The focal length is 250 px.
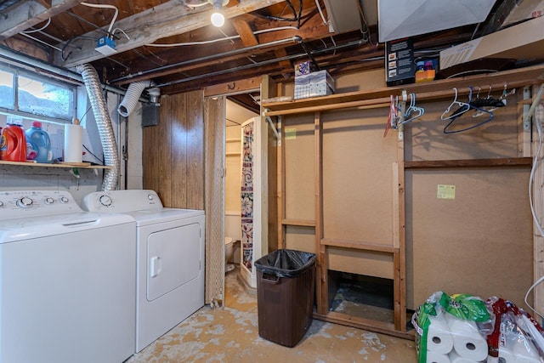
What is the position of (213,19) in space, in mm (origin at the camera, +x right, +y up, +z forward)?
(-333, 924, 1421)

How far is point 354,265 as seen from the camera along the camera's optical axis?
7.14ft

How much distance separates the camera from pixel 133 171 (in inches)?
109

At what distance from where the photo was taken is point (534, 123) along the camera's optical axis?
1.66m

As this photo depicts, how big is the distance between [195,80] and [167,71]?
1.32 ft

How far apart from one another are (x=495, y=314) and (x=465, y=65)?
5.27 ft

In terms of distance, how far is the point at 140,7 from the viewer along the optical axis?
173 cm

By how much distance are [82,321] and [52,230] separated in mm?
589

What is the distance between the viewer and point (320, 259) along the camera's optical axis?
2.20 m

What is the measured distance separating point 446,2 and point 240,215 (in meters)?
3.01

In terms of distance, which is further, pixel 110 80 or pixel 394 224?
pixel 110 80

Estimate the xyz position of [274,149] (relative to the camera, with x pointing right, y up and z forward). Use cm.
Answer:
(3, 31, 242)

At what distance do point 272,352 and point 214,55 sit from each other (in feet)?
7.67

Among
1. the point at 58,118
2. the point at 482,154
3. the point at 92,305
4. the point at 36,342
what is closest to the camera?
the point at 36,342

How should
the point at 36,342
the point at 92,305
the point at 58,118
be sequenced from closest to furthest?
the point at 36,342 < the point at 92,305 < the point at 58,118

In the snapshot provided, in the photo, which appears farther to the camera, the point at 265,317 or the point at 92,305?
the point at 265,317

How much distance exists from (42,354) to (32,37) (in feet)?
7.37

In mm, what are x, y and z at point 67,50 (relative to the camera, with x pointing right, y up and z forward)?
(-1718, 1100, 2088)

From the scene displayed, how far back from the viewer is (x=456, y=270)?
188cm

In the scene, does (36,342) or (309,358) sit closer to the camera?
(36,342)

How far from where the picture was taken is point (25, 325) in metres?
1.26

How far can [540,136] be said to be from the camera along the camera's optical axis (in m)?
1.60

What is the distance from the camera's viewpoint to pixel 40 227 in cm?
134
